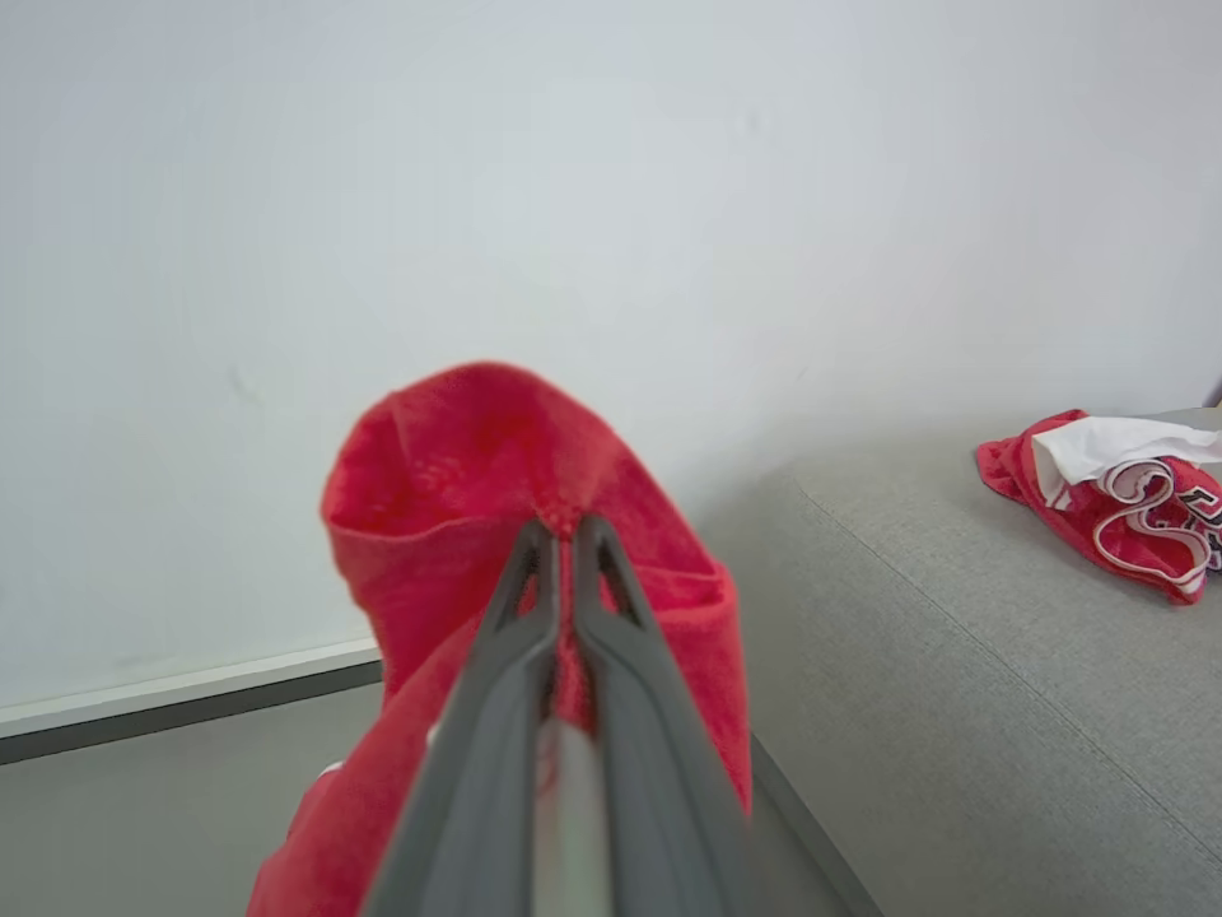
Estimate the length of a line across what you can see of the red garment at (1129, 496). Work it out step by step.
True size ≈ 8.4 cm
Opposite edges: (1096, 562), (1148, 459)
Size in the image = √((1148 − 1096)² + (562 − 459)²) = 115 px
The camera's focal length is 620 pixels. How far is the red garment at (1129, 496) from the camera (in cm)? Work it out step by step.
Depth = focal length × true size / size in the image = 620 × 8.4 / 115 = 45.3 cm
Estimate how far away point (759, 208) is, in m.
0.57
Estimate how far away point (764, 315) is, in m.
0.65
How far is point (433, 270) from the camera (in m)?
0.49
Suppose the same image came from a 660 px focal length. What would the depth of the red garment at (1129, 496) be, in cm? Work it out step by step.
Depth = focal length × true size / size in the image = 660 × 8.4 / 115 = 48.2 cm
